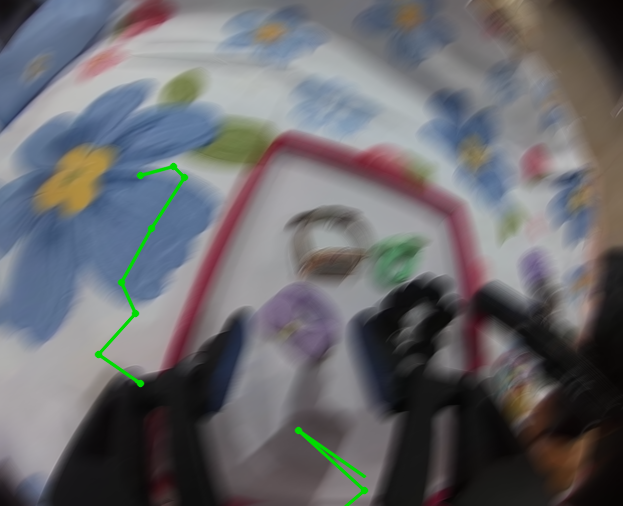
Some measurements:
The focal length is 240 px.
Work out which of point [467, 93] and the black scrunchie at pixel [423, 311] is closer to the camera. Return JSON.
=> {"estimate": "black scrunchie at pixel [423, 311]"}
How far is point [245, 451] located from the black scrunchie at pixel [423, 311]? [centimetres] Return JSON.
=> {"estimate_cm": 16.6}
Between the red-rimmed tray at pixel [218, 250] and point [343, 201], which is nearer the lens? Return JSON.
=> {"estimate": "red-rimmed tray at pixel [218, 250]"}
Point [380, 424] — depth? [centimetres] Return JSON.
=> {"estimate_cm": 12.9}
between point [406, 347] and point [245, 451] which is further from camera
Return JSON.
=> {"estimate": "point [406, 347]"}
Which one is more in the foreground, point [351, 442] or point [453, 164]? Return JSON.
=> {"estimate": "point [351, 442]"}
